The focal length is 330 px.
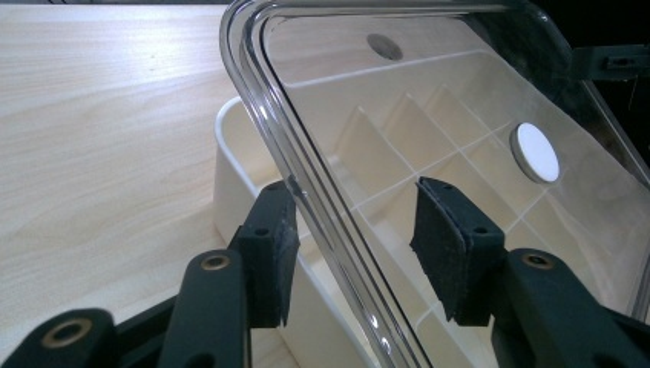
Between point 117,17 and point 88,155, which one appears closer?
point 88,155

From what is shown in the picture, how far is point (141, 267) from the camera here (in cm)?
17.3

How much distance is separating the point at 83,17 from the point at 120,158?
0.459ft

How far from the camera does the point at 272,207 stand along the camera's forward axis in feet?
0.28

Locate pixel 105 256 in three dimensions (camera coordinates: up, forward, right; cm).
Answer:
(-3.7, 16.9, -11.3)

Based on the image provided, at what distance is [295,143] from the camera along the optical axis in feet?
0.32

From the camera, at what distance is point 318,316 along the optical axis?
10.8 centimetres

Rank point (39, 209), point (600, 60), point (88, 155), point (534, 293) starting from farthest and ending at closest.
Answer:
point (600, 60) > point (88, 155) > point (39, 209) > point (534, 293)

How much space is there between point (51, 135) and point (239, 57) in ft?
0.53

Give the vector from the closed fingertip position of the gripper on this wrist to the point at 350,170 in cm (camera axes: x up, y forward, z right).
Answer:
(1.7, 13.2, 0.9)

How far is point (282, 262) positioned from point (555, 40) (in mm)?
309

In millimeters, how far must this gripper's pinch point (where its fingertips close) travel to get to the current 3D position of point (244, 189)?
45

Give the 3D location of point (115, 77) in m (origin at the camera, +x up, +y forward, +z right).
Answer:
(0.076, 0.235, -0.149)

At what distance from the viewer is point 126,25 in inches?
10.54

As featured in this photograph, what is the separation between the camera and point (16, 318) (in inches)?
5.67

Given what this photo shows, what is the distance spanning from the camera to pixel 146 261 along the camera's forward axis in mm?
175

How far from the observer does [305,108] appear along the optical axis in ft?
0.62

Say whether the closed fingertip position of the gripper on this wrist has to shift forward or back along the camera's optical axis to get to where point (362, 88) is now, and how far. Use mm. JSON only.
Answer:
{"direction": "forward", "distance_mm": 91}

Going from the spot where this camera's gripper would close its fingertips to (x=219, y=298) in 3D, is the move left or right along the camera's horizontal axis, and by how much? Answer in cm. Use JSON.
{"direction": "left", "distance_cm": 2.8}

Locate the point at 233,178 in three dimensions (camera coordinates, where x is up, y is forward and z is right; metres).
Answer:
(0.002, 0.136, -0.037)

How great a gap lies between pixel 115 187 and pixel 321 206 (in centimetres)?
15.6

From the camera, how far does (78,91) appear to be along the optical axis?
21.8 centimetres

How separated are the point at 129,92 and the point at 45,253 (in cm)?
12.1

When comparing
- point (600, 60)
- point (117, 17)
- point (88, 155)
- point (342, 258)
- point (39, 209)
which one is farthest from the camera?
point (117, 17)

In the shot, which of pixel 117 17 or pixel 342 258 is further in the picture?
pixel 117 17

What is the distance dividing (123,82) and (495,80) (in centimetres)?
28.2

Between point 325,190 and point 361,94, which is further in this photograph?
point 361,94
